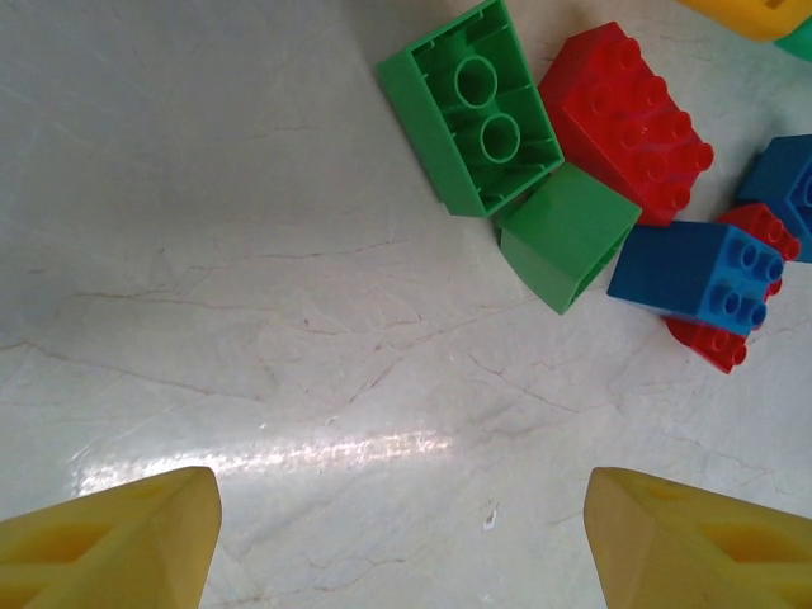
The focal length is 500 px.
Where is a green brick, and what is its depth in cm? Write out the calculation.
Location: (461, 89)
Opposite edges: (414, 146), (534, 84)
Apparent size = √((534 − 414)² + (146 − 84)²) = 135 px
Actual size ≈ 3.6 cm
Depth = focal length × actual size ÷ apparent size = 500 × 3.6 ÷ 135 = 13.3 cm
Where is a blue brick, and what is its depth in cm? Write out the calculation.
Location: (694, 272)
Opposite edges: (685, 318), (710, 224)
Apparent size = √((710 − 685)² + (318 − 224)²) = 97 px
Actual size ≈ 3.2 cm
Depth = focal length × actual size ÷ apparent size = 500 × 3.2 ÷ 97 = 16.5 cm
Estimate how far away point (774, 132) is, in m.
0.216
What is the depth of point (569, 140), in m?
0.159
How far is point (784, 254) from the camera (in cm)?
19.8
